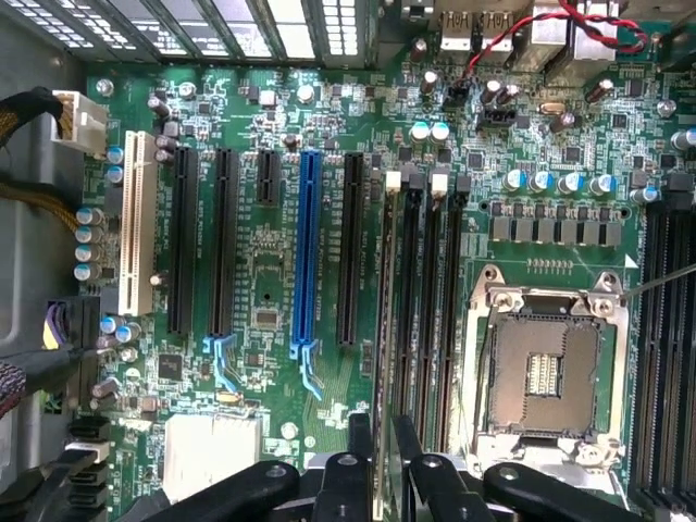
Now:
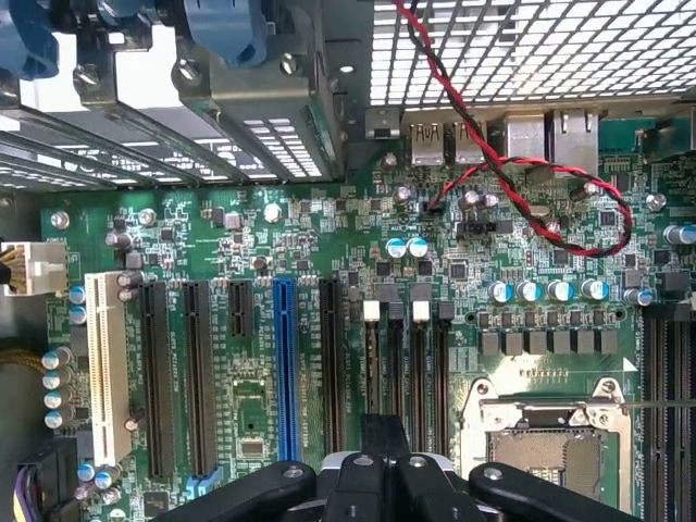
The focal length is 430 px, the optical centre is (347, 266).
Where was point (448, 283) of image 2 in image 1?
[465, 171]
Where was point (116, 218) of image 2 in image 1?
[158, 89]
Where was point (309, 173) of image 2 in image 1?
[347, 51]
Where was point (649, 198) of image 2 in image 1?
[660, 104]
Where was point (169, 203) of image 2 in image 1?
[208, 79]
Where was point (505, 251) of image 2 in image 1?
[520, 145]
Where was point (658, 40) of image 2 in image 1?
out of view
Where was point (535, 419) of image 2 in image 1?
[538, 306]
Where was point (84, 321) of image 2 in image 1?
[120, 179]
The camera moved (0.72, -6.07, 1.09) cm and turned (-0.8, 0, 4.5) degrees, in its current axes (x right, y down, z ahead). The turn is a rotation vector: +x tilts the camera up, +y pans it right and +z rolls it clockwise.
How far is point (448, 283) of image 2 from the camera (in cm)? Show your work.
Same point in image 1: (465, 171)
Lens distortion: small
Corrected for the turn = (465, 171) rotated by (0.8, 0, -4.5) degrees = (457, 156)
Parallax in y = 156 - 283 = -127 px
Pixels from centre = 156 - 266 = -110 px
Depth = (focal length · move down - pixels from centre · move ahead) / parallax = (430 · (-6.07) - (-110) · 1.09) / (-127) = (-2610.1 - (-119.9)) / (-127) = -2490.2 / (-127) = 19.6 cm
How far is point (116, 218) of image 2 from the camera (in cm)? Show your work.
Same point in image 1: (158, 89)
Lens distortion: small
Corrected for the turn = (158, 89) rotated by (0.8, 0, -4.5) degrees = (143, 97)
Parallax in y = 97 - 218 = -121 px
Pixels from centre = 97 - 266 = -169 px
Depth = (focal length · move down - pixels from centre · move ahead) / parallax = (430 · (-6.07) - (-169) · 1.09) / (-121) = (-2610.1 - (-184.21)) / (-121) = -2425.89 / (-121) = 20.0 cm
